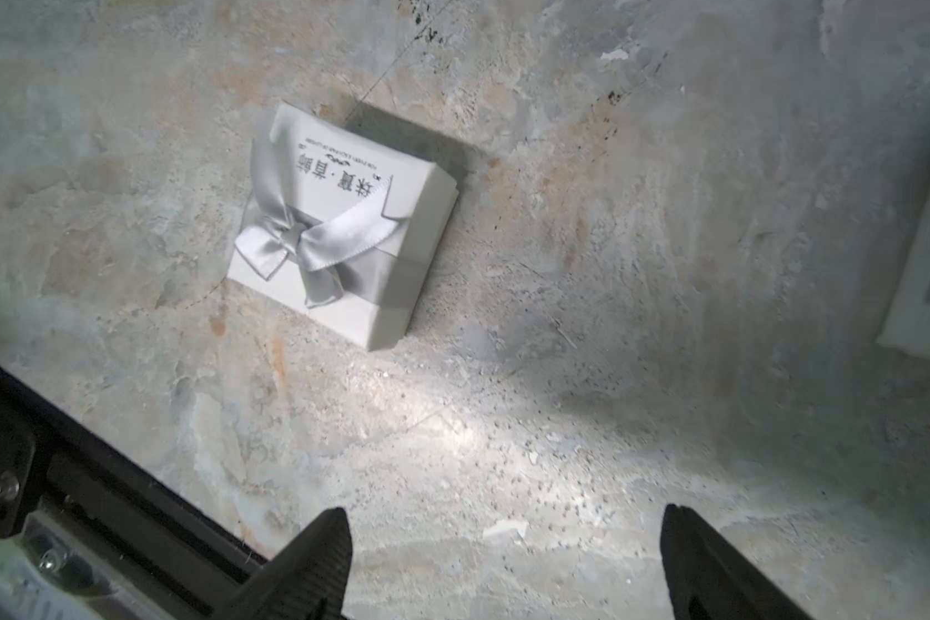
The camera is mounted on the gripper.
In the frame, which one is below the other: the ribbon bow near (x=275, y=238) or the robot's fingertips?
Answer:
The robot's fingertips.
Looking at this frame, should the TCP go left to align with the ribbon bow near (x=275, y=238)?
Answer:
Yes.
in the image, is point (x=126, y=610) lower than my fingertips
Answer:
Yes.
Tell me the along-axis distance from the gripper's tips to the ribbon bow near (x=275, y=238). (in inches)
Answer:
Approx. 3.5in.
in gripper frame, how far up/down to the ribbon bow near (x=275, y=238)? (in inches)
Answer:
Up 1.8in.
